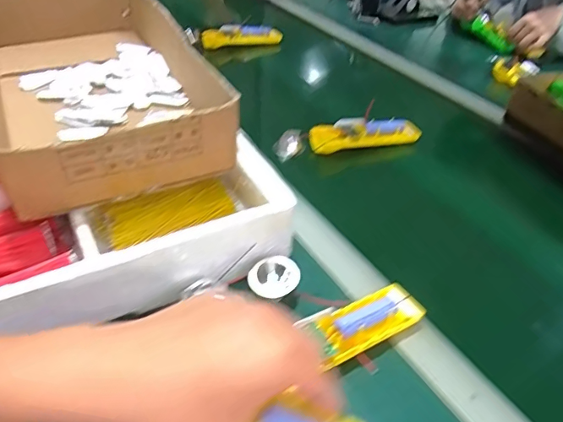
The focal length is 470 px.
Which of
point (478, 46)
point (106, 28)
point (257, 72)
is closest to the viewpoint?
point (106, 28)

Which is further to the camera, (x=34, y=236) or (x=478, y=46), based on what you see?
(x=478, y=46)

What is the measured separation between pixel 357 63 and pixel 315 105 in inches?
6.38

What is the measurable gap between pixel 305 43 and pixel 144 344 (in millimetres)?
1135

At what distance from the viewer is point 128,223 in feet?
1.558

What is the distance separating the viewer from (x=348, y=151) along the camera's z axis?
69.0 cm

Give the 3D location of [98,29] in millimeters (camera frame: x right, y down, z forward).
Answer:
(-281, -280, 723)

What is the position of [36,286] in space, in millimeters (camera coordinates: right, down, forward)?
(-190, 59, 366)

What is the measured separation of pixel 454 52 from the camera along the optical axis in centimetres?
116.5

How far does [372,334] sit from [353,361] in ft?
0.094

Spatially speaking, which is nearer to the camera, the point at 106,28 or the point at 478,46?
the point at 106,28

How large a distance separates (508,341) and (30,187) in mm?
840

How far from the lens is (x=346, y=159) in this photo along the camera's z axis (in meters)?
0.696

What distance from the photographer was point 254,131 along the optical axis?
4.591 feet

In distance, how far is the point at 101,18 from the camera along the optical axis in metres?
0.717

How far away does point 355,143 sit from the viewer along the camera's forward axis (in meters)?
0.681

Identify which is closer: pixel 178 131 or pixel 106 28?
pixel 178 131

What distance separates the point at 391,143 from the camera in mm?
703

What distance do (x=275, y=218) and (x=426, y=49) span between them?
983 millimetres

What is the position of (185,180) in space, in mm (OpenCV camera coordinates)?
(-97, -31, 478)

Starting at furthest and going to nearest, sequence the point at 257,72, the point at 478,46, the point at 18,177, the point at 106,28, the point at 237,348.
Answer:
1. the point at 257,72
2. the point at 478,46
3. the point at 106,28
4. the point at 18,177
5. the point at 237,348

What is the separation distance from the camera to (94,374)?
203 millimetres

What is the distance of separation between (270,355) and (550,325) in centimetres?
80.4
